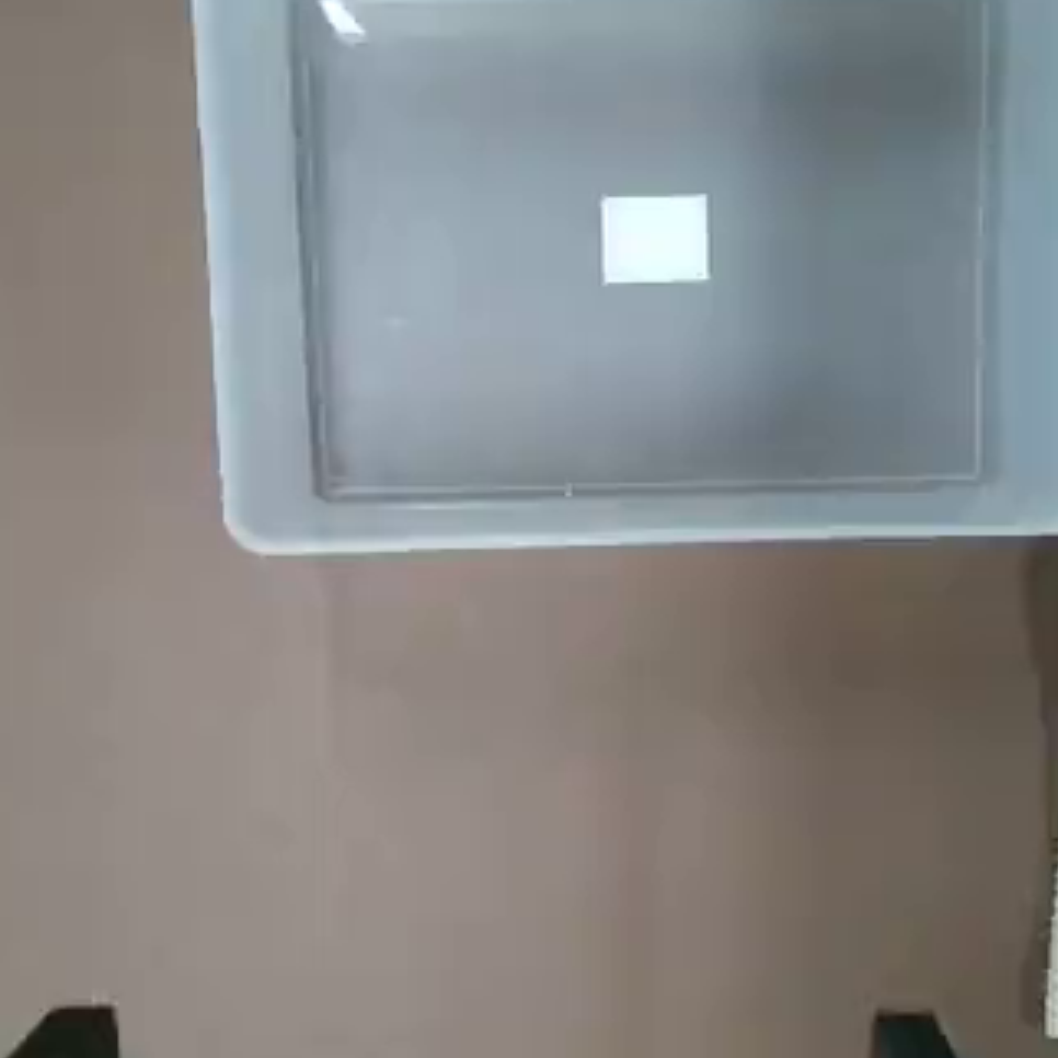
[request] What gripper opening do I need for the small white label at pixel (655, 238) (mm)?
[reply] 46
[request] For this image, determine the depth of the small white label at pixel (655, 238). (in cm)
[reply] 55.3
